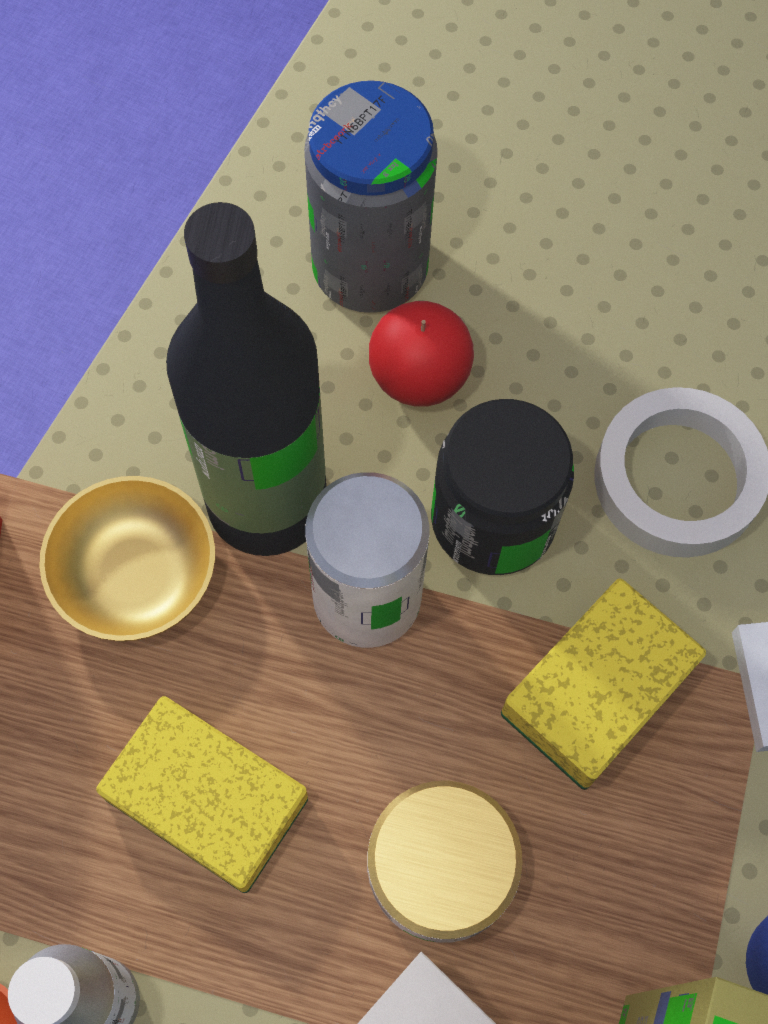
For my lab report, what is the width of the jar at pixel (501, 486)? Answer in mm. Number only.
76
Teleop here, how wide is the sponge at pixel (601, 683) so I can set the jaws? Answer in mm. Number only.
67
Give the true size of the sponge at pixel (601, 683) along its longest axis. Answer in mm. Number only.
107
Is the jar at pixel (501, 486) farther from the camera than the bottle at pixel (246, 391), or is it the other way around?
jar
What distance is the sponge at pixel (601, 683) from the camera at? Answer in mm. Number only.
779
